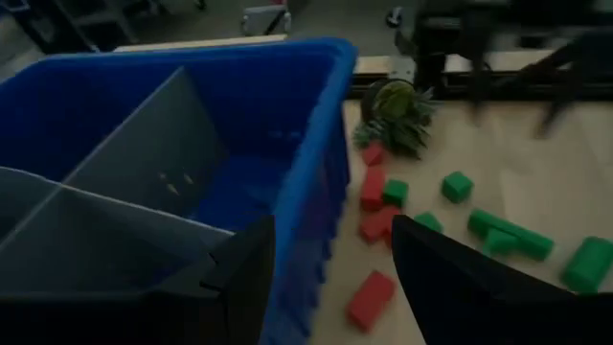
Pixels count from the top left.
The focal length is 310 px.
would 40 cm of forward travel leave the gripper short of the green block at (456, 188)
Answer yes or no. -> No
would 9 cm of forward travel leave the gripper short of the red block at (374, 295)
Answer yes or no. -> Yes
would 20 cm of forward travel leave the gripper short of the divider at (149, 167)
Answer yes or no. -> Yes
